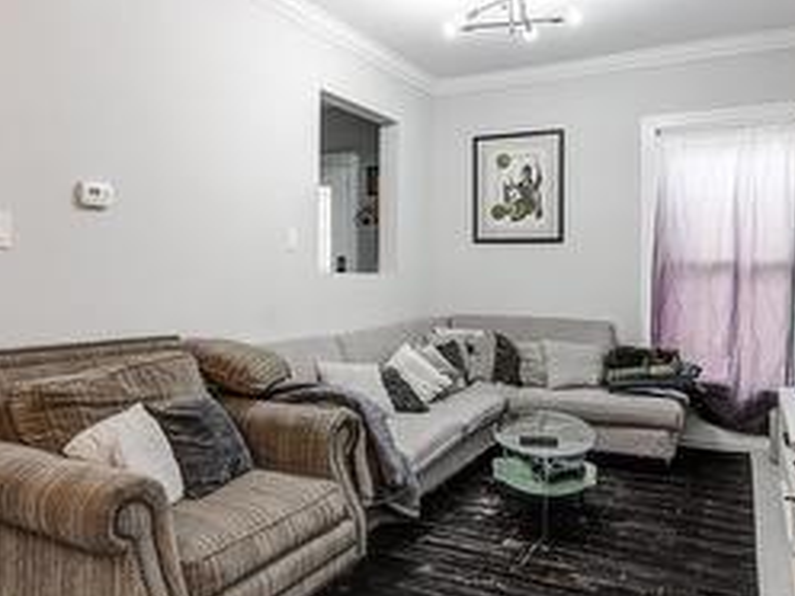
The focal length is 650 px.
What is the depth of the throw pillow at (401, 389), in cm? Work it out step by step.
Edges: (382, 365), (420, 413)
Real size ≈ 33.3 cm
Size in pixels = √((420 − 382)² + (413 − 365)²) = 61 px
Depth = focal length × real size ÷ size in pixels = 650 × 33.3 ÷ 61 = 354.8 cm
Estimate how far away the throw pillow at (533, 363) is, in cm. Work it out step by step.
Edges: (528, 339), (535, 387)
Real size ≈ 32.4 cm
Size in pixels = √((535 − 528)² + (387 − 339)²) = 49 px
Depth = focal length × real size ÷ size in pixels = 650 × 32.4 ÷ 49 = 429.8 cm
